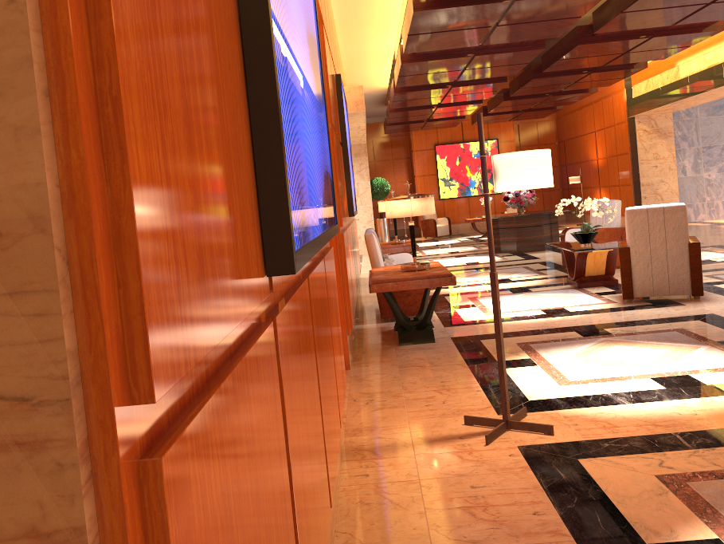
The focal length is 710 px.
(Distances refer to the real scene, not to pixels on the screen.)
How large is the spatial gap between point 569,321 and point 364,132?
9.12 meters

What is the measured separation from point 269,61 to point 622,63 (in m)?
12.6

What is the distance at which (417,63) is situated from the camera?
34.6 feet

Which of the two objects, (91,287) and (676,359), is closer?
(91,287)

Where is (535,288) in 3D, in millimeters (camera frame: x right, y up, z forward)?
(2154, -199, 8833)

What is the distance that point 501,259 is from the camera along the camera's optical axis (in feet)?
42.2

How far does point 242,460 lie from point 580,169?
67.7 feet

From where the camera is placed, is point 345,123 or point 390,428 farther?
point 345,123

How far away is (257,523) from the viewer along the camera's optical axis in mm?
1069

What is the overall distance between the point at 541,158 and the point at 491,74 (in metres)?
9.31

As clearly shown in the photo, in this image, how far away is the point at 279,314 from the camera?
4.90 ft

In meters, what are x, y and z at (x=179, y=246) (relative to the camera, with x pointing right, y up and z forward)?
(-0.20, 0.03, 0.77)

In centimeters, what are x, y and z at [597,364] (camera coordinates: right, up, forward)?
(161, -63, 491)

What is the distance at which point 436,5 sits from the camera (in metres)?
7.58

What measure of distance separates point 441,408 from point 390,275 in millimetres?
2090

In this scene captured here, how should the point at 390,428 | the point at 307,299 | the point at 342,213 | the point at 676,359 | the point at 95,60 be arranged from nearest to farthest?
the point at 95,60
the point at 307,299
the point at 390,428
the point at 676,359
the point at 342,213

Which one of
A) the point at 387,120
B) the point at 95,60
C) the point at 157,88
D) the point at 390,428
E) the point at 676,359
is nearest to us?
the point at 95,60

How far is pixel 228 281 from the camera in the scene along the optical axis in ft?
3.29

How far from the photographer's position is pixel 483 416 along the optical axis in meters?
4.02

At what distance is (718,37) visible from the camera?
13.0m

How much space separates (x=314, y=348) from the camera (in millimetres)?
2200

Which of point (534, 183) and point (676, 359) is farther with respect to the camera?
point (676, 359)

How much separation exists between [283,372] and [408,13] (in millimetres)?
7605
